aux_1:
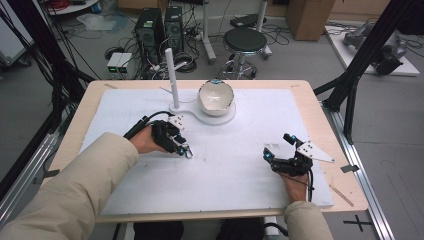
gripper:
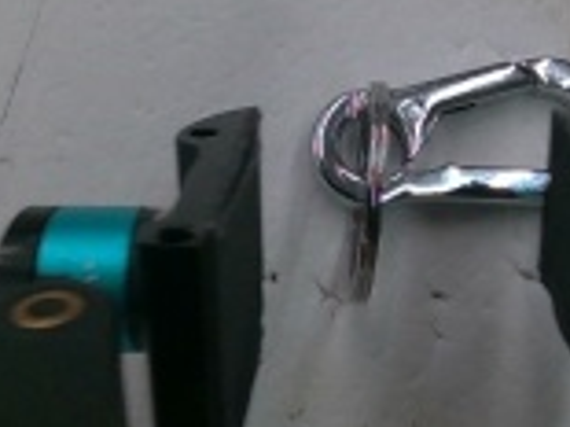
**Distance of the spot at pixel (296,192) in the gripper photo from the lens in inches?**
4.9 inches

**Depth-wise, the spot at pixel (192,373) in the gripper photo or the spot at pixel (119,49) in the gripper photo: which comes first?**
the spot at pixel (192,373) in the gripper photo

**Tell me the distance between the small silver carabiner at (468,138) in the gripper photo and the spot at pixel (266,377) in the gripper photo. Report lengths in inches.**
1.9 inches

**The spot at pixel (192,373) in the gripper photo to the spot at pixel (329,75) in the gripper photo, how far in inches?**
2.6 inches

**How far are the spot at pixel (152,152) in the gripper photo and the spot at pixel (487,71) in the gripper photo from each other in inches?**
2.2 inches

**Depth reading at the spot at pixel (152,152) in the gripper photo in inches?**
5.0 inches

